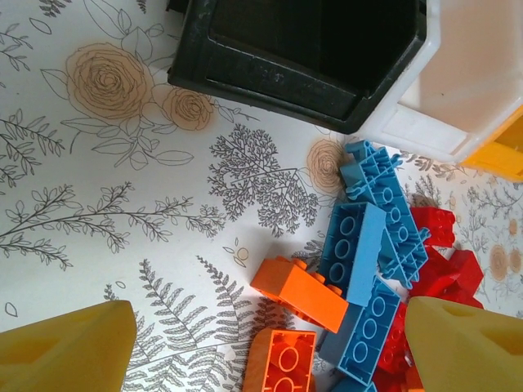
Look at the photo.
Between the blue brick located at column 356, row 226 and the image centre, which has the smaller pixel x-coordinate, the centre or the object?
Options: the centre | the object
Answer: the centre
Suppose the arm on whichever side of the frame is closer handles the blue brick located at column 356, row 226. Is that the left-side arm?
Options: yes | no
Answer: no
